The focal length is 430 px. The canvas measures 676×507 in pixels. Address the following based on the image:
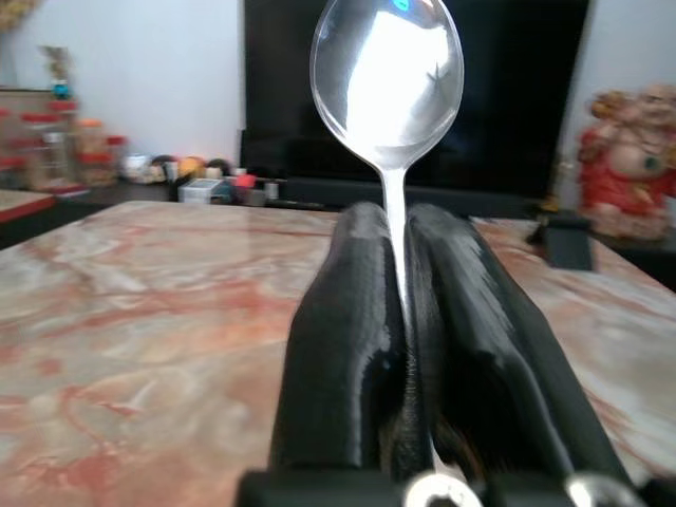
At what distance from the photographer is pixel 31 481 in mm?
226

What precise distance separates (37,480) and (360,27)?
26.8cm

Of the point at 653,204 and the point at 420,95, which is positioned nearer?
the point at 420,95

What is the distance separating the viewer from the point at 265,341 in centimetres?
35.5

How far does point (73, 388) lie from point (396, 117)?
29.5 cm

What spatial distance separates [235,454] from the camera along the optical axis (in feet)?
0.802

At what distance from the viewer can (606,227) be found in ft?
3.776

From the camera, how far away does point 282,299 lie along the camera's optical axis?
0.428 meters

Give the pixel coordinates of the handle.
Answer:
[396, 227]

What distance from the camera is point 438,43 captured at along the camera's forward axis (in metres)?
0.114

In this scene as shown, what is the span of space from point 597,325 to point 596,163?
962mm

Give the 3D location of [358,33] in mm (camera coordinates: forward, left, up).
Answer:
(115, -5, 58)

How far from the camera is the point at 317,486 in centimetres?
5.5

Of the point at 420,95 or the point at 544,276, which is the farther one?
the point at 544,276

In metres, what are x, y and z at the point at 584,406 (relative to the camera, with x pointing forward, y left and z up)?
(0.067, -0.038, -0.024)

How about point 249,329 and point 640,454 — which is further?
point 249,329

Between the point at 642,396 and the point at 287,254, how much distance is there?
38.1 centimetres

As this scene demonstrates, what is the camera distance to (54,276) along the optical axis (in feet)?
1.522
